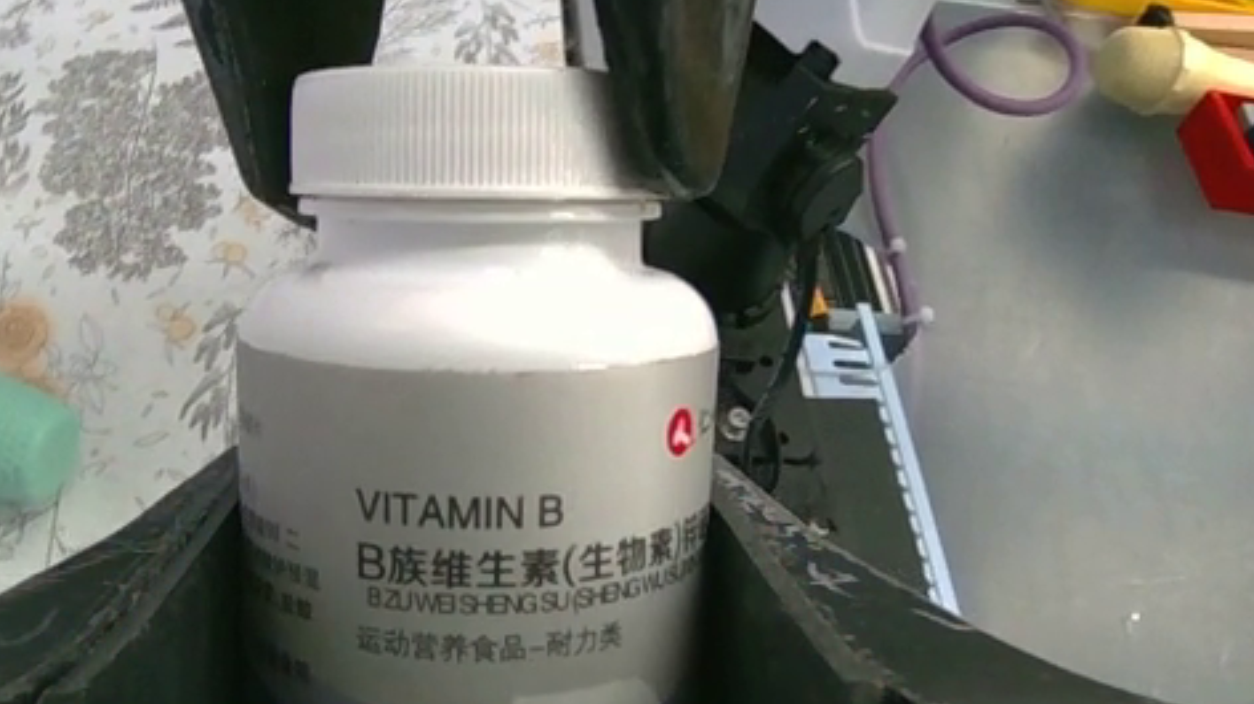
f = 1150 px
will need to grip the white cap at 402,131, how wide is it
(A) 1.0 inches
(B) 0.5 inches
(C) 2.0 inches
B
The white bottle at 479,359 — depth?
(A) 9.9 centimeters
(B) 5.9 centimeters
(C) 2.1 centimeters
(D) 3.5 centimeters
A
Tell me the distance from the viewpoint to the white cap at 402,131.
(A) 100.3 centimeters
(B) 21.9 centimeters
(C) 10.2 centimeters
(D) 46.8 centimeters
C
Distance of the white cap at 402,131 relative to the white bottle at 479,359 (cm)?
2.2 centimeters.
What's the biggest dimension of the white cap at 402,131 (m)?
0.031 meters.
